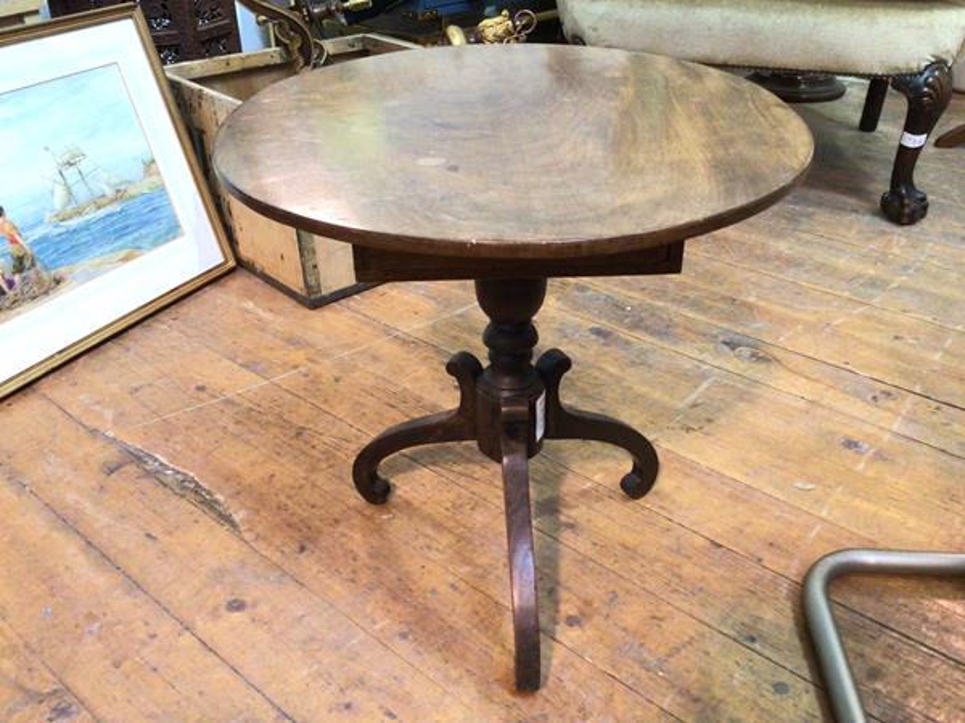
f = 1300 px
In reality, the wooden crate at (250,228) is 0.42 meters wide.
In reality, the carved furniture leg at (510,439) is 0.34 meters wide.
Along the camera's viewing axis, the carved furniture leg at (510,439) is 1.55 meters out.
